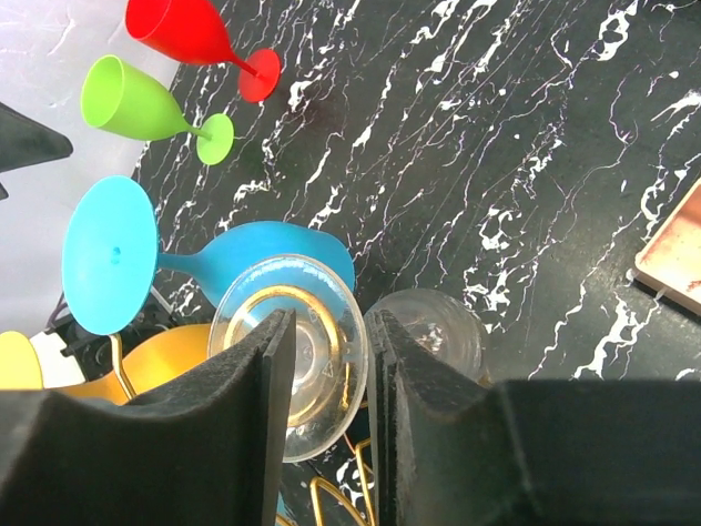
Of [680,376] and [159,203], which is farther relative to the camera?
[159,203]

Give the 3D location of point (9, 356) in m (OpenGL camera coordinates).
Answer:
(-0.184, -0.050, -0.233)

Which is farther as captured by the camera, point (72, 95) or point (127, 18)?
point (72, 95)

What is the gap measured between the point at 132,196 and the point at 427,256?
30.3 cm

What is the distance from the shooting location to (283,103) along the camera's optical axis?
1.849 ft

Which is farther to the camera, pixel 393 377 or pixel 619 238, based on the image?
pixel 619 238

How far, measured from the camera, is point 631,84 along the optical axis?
1.188ft

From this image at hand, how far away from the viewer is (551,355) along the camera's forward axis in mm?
374

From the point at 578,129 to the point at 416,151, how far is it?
0.153 meters

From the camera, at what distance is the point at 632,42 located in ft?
1.196

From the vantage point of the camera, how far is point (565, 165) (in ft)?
1.258

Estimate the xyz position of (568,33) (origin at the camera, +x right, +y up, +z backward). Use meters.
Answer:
(0.198, 0.208, -0.392)

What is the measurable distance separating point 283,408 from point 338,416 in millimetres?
21

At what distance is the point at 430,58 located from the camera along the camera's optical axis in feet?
1.514

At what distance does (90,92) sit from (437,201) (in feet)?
1.377

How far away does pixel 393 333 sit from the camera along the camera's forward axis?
0.113 metres

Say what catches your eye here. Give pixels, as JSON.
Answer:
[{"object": "red glass", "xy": [180, 26]}, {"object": "bowl", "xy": [440, 330]}]

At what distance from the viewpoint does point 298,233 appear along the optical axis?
300mm
